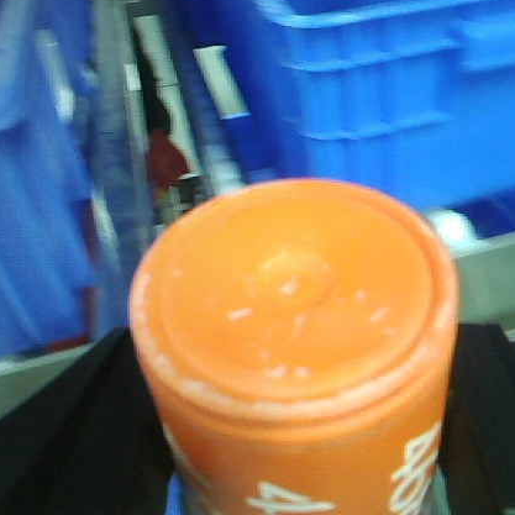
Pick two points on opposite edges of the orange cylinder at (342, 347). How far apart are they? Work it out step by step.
Physical size ~ 4.4 cm
Edges: (135, 347), (455, 347)
Apparent size = 455 - 135 = 320 px
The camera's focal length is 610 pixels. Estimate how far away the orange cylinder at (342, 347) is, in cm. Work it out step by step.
Distance = focal length * physical size / apparent size = 610 * 4.4 / 320 = 8.4 cm
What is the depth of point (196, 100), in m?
0.632
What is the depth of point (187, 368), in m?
0.079
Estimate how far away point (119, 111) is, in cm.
57.4
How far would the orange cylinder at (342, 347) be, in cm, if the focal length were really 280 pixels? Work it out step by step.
Distance = focal length * physical size / apparent size = 280 * 4.4 / 320 = 3.9 cm
